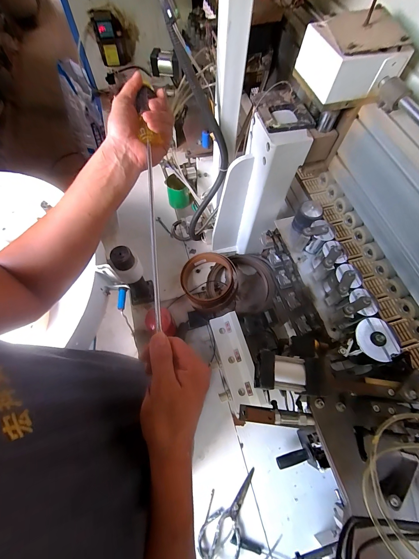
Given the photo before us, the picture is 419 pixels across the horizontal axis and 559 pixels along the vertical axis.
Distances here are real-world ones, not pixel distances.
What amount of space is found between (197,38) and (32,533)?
4.912 feet

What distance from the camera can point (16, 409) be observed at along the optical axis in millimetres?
184

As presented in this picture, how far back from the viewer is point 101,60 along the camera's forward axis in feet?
4.396

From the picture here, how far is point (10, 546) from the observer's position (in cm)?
13.6

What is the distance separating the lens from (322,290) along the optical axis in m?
0.663

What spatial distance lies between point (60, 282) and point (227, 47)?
0.640 metres

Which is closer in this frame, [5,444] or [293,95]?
[5,444]

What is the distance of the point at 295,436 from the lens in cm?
76.0

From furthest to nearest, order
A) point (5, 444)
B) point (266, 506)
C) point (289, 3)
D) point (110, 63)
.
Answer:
point (110, 63), point (266, 506), point (289, 3), point (5, 444)

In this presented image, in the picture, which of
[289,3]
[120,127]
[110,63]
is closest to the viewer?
[120,127]

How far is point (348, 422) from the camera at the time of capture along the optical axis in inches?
19.95

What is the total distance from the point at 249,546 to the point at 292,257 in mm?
802

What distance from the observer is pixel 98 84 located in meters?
1.511

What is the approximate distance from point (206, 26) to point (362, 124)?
550 mm

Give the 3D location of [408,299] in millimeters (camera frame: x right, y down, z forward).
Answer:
(440, 45, 540)

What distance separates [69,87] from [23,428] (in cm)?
204.3

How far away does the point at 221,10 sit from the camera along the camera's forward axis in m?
0.522

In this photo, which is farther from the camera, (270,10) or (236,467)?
(236,467)

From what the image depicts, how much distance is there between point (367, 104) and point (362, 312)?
44.8 cm

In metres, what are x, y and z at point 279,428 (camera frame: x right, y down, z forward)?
(0.220, 0.470, 0.772)

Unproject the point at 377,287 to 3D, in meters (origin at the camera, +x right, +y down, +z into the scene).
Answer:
(0.444, 0.020, 0.647)

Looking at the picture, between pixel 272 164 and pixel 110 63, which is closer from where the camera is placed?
pixel 272 164

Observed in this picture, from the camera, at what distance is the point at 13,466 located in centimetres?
16.3
